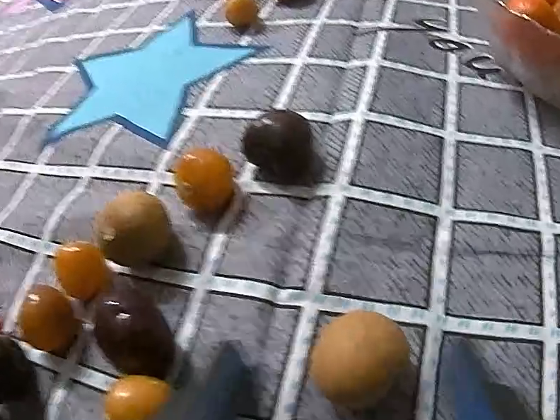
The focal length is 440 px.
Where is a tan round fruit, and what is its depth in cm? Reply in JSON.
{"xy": [359, 359], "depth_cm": 10.4}
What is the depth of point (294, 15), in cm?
23.6
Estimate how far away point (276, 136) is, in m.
0.150
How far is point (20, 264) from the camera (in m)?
0.144
